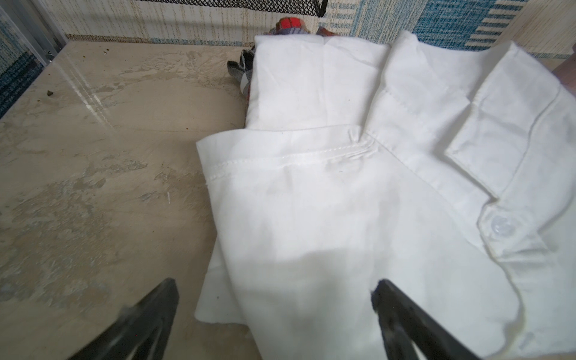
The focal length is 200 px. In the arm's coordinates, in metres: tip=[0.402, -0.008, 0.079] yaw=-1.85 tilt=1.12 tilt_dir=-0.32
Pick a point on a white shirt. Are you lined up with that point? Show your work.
White shirt: at (418, 189)
Spot straight below the gripper: (279, 296)
Offset right in the image ≈ 0.089 m
Offset up in the image ≈ 0.055 m
Image right, in the arm's axes = (cos(yaw), sin(yaw)) = (cos(-1.85), sin(-1.85)) = (-0.276, -0.961)
Image up, in the arm's axes = (-sin(yaw), cos(yaw)) = (0.961, -0.276)
Move = offset right × image right + offset up × image up = 0.089 × (-0.276, -0.961) + 0.055 × (0.961, -0.276) = (0.028, -0.101) m
Target = tip + move = (0.402, -0.008) + (0.028, -0.101) = (0.430, -0.109) m
Distance to move = √(0.028² + (-0.101)²) = 0.105 m
Lined up (within 0.02 m)? 0.105 ≥ 0.02, so no
